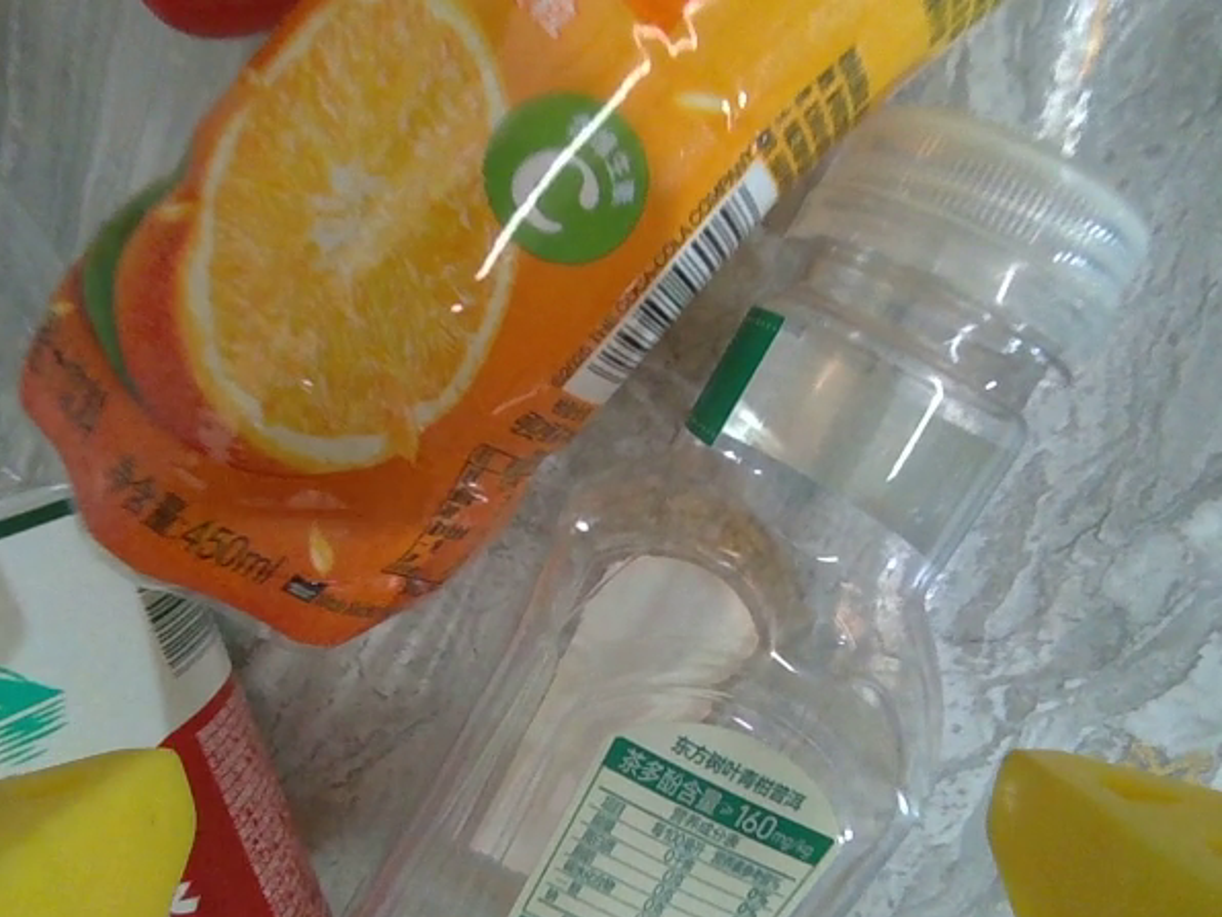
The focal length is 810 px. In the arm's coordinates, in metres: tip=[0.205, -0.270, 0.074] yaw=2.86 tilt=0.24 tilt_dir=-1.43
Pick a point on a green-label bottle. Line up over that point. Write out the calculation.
Green-label bottle: pixel (732, 721)
Where the gripper would land: (588, 786)
Error right in the image ≈ 0.016 m
Error up in the image ≈ 0.008 m
Image right, in the arm's axes = (cos(yaw), sin(yaw)) = (cos(2.86), sin(2.86)) = (-0.961, 0.278)
Image up, in the arm's axes = (-sin(yaw), cos(yaw)) = (-0.278, -0.961)
Move = error right × image right + error up × image up = 0.016 × (-0.961, 0.278) + 0.008 × (-0.278, -0.961) = (-0.018, -0.003) m
New position = tip + move = (0.205, -0.270) + (-0.018, -0.003) = (0.187, -0.273) m
Length of the move = √((-0.018)² + (-0.003)²) = 0.018 m
Lined up before moving (within 0.02 m)? 0.018 < 0.02, so yes
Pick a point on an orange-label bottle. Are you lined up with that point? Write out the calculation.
Orange-label bottle: pixel (423, 267)
Where the gripper would land: (588, 786)
Error right in the image ≈ -0.015 m
Error up in the image ≈ 0.059 m
Image right, in the arm's axes = (cos(yaw), sin(yaw)) = (cos(2.86), sin(2.86)) = (-0.961, 0.278)
Image up, in the arm's axes = (-sin(yaw), cos(yaw)) = (-0.278, -0.961)
Move = error right × image right + error up × image up = -0.015 × (-0.961, 0.278) + 0.059 × (-0.278, -0.961) = (-0.002, -0.061) m
New position = tip + move = (0.205, -0.270) + (-0.002, -0.061) = (0.203, -0.331) m
Length of the move = √((-0.002)² + (-0.061)²) = 0.061 m
Lined up (within 0.02 m)? 0.061 ≥ 0.02, so no
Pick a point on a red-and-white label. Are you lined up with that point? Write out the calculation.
Red-and-white label: pixel (245, 842)
Where the gripper would land: (588, 786)
Error right in the image ≈ -0.056 m
Error up in the image ≈ -0.027 m
Image right, in the arm's axes = (cos(yaw), sin(yaw)) = (cos(2.86), sin(2.86)) = (-0.961, 0.278)
Image up, in the arm's axes = (-sin(yaw), cos(yaw)) = (-0.278, -0.961)
Move = error right × image right + error up × image up = -0.056 × (-0.961, 0.278) + (-0.027) × (-0.278, -0.961) = (0.061, 0.010) m
New position = tip + move = (0.205, -0.270) + (0.061, 0.010) = (0.266, -0.260) m
Length of the move = √(0.061² + 0.010²) = 0.062 m
Lined up (within 0.02 m)? 0.062 ≥ 0.02, so no
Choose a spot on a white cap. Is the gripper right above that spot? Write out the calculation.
White cap: pixel (976, 228)
Where the gripper would land: (588, 786)
Error right in the image ≈ 0.043 m
Error up in the image ≈ 0.063 m
Image right, in the arm's axes = (cos(yaw), sin(yaw)) = (cos(2.86), sin(2.86)) = (-0.961, 0.278)
Image up, in the arm's axes = (-sin(yaw), cos(yaw)) = (-0.278, -0.961)
Move = error right × image right + error up × image up = 0.043 × (-0.961, 0.278) + 0.063 × (-0.278, -0.961) = (-0.059, -0.049) m
New position = tip + move = (0.205, -0.270) + (-0.059, -0.049) = (0.146, -0.319) m
Length of the move = √((-0.059)² + (-0.049)²) = 0.077 m
Lined up (within 0.02 m)? 0.077 ≥ 0.02, so no
